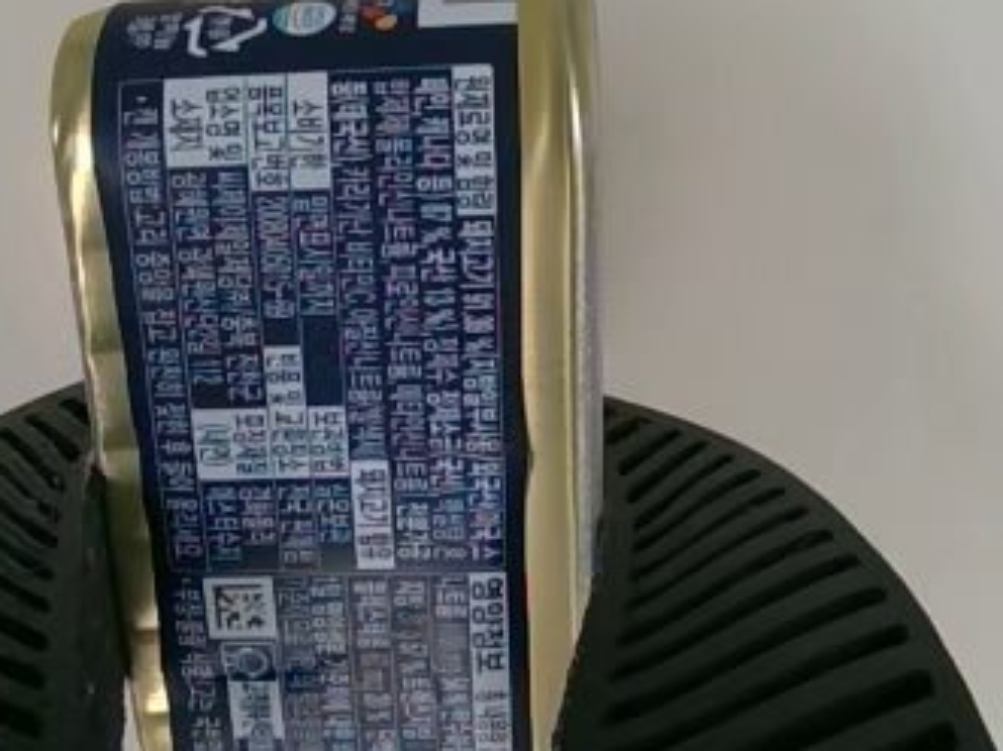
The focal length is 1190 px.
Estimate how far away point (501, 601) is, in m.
0.108
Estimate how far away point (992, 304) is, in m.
0.229
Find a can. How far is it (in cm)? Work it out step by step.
Position in the image: (343, 395)
Opposite edges: (90, 402), (599, 390)
Size in pixels = √((599 − 90)² + (402 − 390)²) = 509 px
Actual size ≈ 4.5 cm
Distance from the camera = focal length × actual size / size in pixels = 1190 × 4.5 / 509 = 10.5 cm
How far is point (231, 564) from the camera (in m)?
0.109
